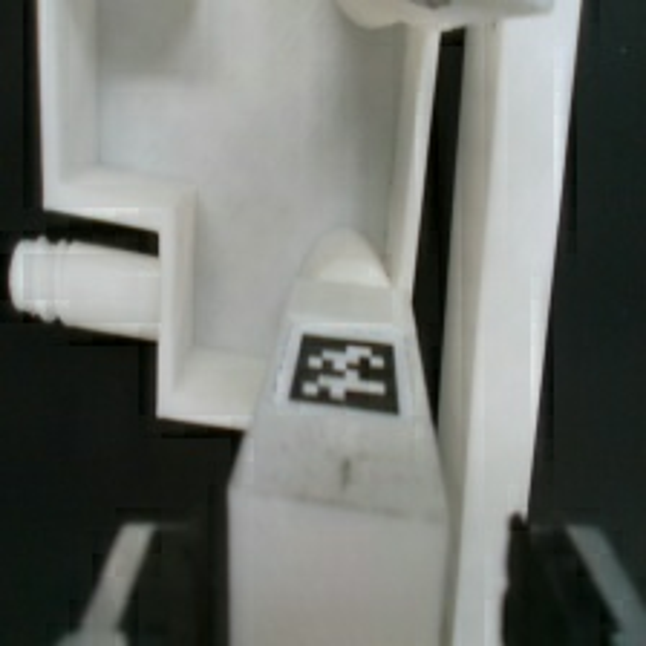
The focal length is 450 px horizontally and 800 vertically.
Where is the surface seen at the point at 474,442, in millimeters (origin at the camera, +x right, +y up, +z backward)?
(45, -21, -139)

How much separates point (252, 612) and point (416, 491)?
2.8cm

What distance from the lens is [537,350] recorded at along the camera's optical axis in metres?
0.134

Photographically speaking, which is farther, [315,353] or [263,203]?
[263,203]

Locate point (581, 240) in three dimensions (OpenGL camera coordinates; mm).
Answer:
(89, 15, -160)

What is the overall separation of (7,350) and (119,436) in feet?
0.134

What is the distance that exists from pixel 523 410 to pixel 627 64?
76mm

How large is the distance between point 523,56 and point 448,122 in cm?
3.3

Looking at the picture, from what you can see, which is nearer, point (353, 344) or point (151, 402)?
point (353, 344)

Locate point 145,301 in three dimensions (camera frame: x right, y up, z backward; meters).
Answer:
(-0.055, 0.003, -0.138)

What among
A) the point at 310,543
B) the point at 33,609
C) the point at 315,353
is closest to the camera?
the point at 310,543

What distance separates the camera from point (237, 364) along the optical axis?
157 mm

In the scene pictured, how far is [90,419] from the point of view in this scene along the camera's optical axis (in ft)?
0.538

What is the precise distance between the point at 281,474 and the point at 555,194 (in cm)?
9.5

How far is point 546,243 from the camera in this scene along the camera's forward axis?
129 mm

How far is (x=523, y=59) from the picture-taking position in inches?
4.76

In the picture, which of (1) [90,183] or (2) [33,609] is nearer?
(1) [90,183]

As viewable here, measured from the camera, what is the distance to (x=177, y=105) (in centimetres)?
14.7

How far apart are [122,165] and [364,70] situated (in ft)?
0.265

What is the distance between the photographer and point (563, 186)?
6.17 inches

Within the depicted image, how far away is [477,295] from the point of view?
5.22 inches

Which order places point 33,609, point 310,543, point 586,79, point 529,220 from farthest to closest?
point 33,609, point 586,79, point 529,220, point 310,543

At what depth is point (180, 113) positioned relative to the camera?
0.147 m
